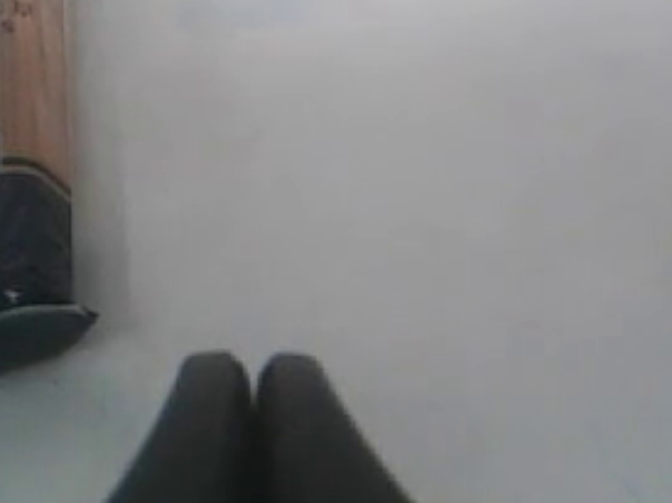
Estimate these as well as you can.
checking depth order, the spot at (x=369, y=271) or the spot at (x=185, y=18) nearer the camera?
Answer: The spot at (x=369, y=271) is the nearer one.
checking depth order, the spot at (x=128, y=47) or the spot at (x=604, y=342) nearer the camera?
Answer: The spot at (x=604, y=342) is the nearer one.
checking depth order, the spot at (x=440, y=101) or the spot at (x=442, y=337) nearer the camera?
Answer: The spot at (x=442, y=337) is the nearer one.
